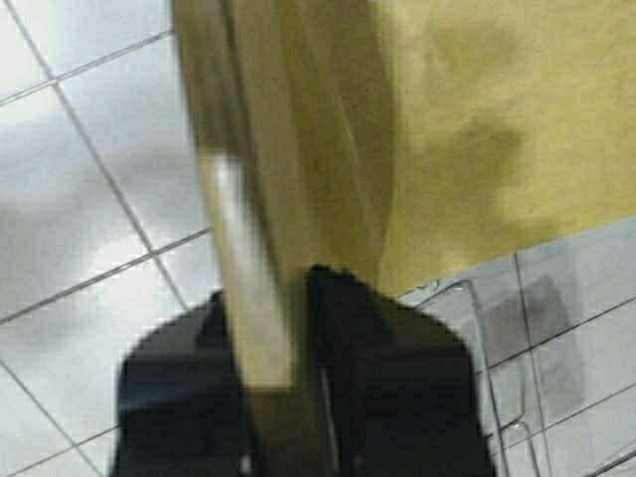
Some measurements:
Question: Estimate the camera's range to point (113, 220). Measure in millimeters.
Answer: The camera is 896 millimeters from point (113, 220).

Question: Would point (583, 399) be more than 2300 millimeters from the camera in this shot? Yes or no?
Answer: no

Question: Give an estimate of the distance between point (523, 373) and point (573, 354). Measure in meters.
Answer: Roughly 0.107 meters.

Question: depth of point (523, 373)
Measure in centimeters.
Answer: I'd estimate 120.4 centimeters.

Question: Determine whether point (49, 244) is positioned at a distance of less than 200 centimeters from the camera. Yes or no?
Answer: yes

